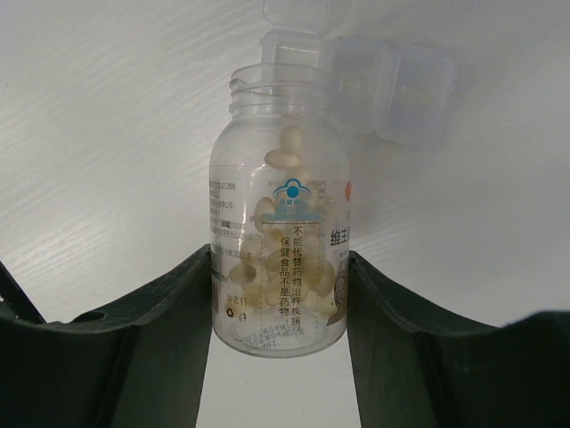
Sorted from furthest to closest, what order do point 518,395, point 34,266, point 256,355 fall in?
1. point 34,266
2. point 256,355
3. point 518,395

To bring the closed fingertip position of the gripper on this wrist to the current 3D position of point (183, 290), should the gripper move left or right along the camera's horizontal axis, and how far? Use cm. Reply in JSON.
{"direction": "left", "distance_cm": 2.6}

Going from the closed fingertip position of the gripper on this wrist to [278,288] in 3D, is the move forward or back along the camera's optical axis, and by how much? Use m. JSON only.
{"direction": "back", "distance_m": 0.043}

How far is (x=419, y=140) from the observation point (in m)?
0.178

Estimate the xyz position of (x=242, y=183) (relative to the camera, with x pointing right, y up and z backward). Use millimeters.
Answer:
(-13, 9, -106)

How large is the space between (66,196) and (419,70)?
0.214 m

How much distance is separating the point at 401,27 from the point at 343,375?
0.679 feet

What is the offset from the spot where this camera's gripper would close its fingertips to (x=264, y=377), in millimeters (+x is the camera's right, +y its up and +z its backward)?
(-12, -94, -89)

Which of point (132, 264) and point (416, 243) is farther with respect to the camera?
point (132, 264)

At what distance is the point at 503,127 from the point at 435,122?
0.033 metres

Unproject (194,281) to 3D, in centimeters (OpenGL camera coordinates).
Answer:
(-2.9, -2.2, -11.1)

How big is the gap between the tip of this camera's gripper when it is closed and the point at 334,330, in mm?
44

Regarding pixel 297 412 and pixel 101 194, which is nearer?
pixel 101 194

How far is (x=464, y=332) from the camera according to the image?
62 mm

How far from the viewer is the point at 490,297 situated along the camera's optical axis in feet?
0.656

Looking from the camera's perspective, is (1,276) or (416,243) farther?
(1,276)

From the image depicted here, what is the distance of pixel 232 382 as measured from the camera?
0.797 ft

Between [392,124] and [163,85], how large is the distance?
0.401 ft

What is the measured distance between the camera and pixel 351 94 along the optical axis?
0.175 m

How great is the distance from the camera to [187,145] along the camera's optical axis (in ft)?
0.637

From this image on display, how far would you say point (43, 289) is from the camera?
0.239 meters

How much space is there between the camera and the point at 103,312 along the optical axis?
7.9 cm

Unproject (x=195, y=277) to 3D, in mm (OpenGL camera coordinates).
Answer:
(-29, -20, -111)

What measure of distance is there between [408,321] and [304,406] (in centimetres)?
20.3

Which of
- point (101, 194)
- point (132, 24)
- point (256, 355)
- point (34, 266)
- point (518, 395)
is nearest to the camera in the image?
point (518, 395)

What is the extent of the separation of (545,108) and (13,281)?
13.34 inches

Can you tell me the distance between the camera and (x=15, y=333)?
1.70 inches
